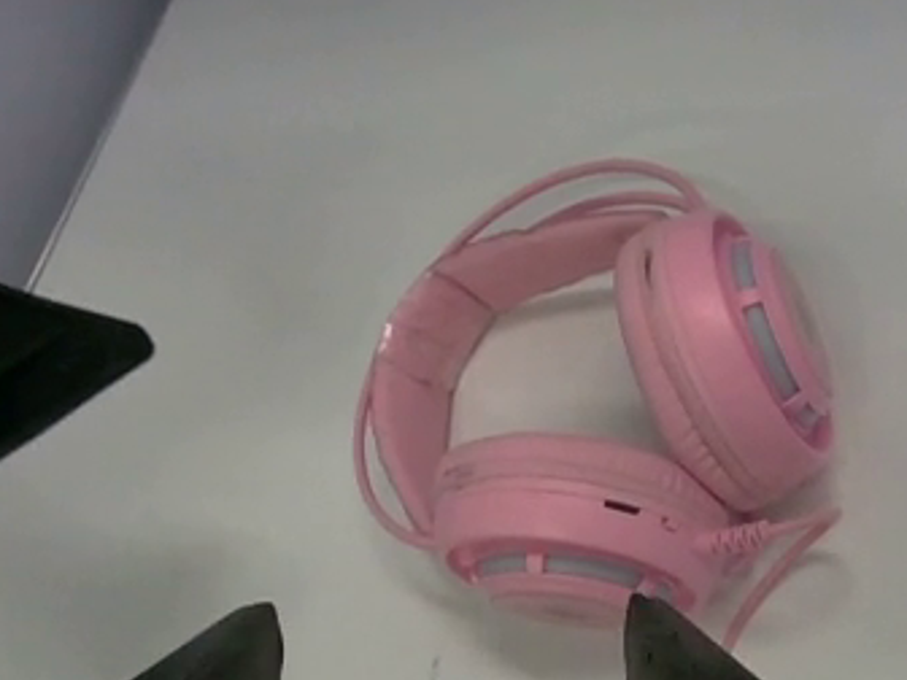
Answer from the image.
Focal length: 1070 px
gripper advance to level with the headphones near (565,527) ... 122 millimetres
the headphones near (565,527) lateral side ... right
